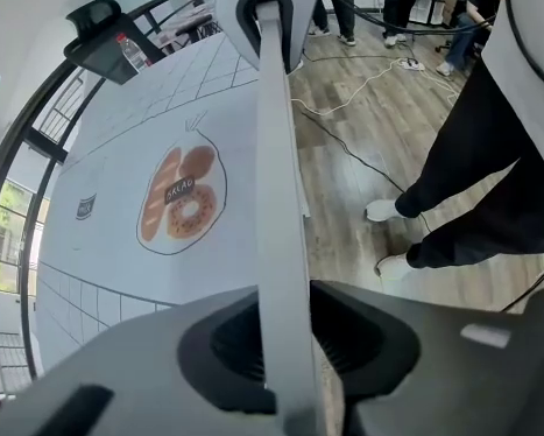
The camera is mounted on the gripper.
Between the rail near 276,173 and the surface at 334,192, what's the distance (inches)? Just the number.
35.2
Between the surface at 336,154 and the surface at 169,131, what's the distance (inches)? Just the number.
37.4
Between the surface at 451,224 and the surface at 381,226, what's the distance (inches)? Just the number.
16.7
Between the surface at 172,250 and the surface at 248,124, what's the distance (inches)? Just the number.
6.8
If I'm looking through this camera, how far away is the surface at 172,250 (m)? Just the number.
0.179
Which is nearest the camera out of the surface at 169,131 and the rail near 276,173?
rail near 276,173
